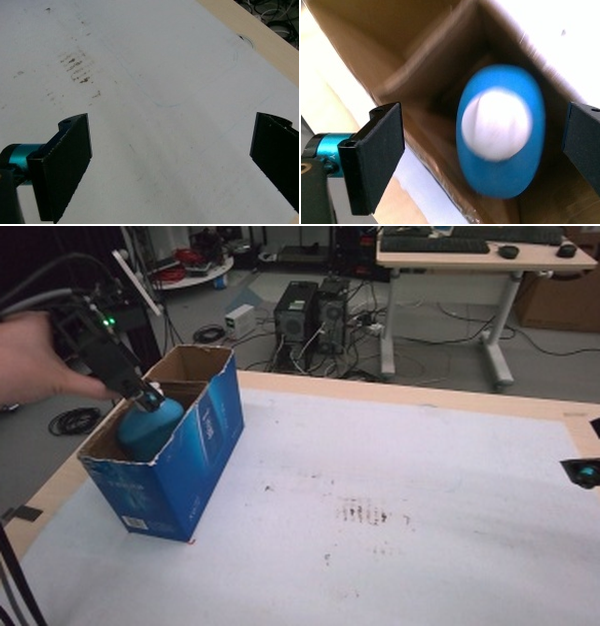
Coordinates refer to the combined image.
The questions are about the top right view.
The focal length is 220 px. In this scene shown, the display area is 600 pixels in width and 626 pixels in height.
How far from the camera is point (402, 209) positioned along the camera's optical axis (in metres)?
0.325

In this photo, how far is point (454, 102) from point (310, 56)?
0.264 metres

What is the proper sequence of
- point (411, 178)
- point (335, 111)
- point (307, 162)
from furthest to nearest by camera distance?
point (335, 111), point (411, 178), point (307, 162)

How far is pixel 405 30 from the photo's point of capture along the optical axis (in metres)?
0.281

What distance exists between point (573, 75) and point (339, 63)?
1.147 ft

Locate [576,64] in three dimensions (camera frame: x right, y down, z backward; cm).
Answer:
(16.1, -6.1, -27.3)

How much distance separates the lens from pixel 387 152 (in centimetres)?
9.3

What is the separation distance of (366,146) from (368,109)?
290 mm

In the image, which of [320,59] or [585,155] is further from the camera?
[320,59]

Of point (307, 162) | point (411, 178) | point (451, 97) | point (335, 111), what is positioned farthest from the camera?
point (335, 111)

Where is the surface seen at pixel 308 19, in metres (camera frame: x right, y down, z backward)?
(-0.239, -0.157, -0.387)

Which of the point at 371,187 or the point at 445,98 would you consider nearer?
the point at 371,187

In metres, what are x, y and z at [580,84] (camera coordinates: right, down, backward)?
(0.165, -0.035, -0.271)

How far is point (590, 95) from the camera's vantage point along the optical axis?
267 millimetres

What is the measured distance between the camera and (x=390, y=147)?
0.316ft

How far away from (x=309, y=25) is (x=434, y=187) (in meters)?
0.339

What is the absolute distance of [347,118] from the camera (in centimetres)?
36.0

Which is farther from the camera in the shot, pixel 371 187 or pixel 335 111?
pixel 335 111

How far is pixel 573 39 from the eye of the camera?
27.5cm

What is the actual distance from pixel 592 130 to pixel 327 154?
99mm

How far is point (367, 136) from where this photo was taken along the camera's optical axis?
0.077 meters

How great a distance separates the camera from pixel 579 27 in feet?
0.897

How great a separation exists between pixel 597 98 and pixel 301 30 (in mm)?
469
